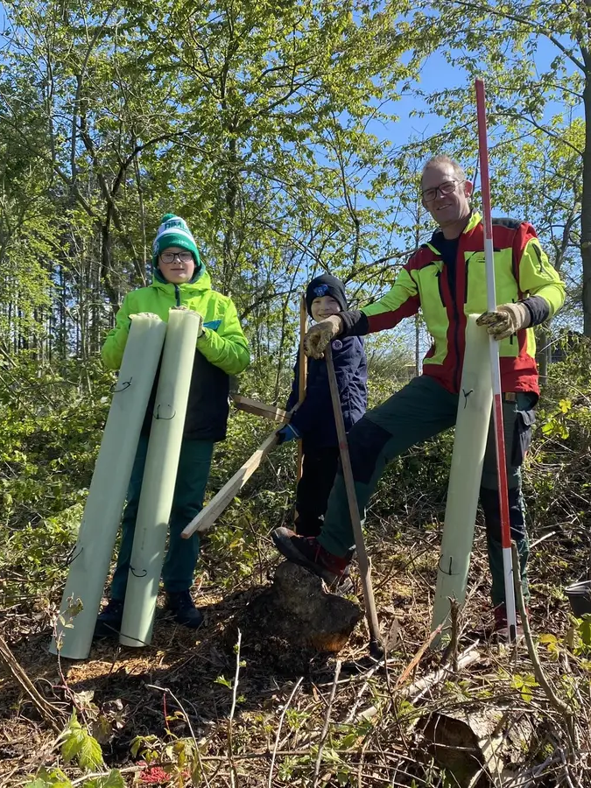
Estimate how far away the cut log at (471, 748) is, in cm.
194.9
